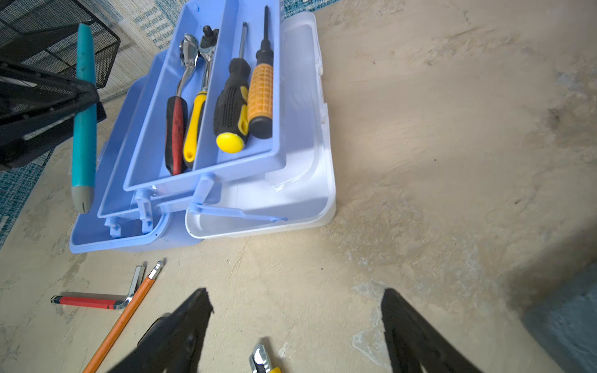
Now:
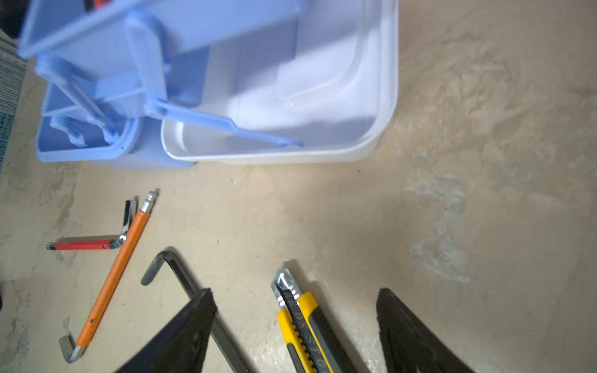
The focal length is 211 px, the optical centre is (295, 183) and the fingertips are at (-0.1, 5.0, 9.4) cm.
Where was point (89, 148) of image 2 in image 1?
[125, 237]
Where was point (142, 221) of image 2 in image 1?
[147, 286]
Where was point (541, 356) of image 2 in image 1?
out of view
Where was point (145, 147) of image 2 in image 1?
[169, 234]
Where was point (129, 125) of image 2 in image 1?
[163, 218]
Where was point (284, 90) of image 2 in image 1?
[270, 183]
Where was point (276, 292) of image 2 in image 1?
[252, 365]
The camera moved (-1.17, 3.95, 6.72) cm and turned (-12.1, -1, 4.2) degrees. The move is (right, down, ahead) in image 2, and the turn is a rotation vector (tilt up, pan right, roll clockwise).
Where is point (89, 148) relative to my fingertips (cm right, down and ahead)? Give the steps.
Match in image 1: (125, 237)
Lens distortion: small, but non-square pixels can throw off triangulation
Depth: about 16.4 cm
Right of the camera = (x - centre x) * depth / focal length = (89 - 295) * 16.4 / 211 = -16.0 cm
Down from the camera = (y - centre y) * depth / focal length = (148 - 183) * 16.4 / 211 = -2.7 cm
From the fingertips = (right, down, depth) - fingertips = (-16.0, -2.7, 16.4) - (-0.1, 5.0, 9.4) = (-15.9, -7.7, 7.0) cm
Between the fingers? no
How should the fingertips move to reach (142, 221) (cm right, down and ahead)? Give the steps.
Match in image 1: (147, 286)
Lens distortion: small
Corrected for the turn = (147, 286) rotated by (12.1, 1, -4.2) degrees = (169, 244)
Parallax in x = 169 - 142 = 27 px
Pixels from centre = 169 - 295 = -126 px
Depth = (focal length * move right - pixels from centre * move ahead) / parallax = (211 * (-1.17) - (-126) * 6.72) / 27 = (-246.87 - (-846.72)) / 27 = 599.85 / 27 = 22.2 cm
Right of the camera: about -16.1 cm
Down from the camera: about 3.7 cm
From the fingertips = (right, down, depth) - fingertips = (-16.1, 3.7, 22.2) - (-0.1, 5.0, 9.4) = (-16.0, -1.3, 12.8) cm
Between the fingers? no
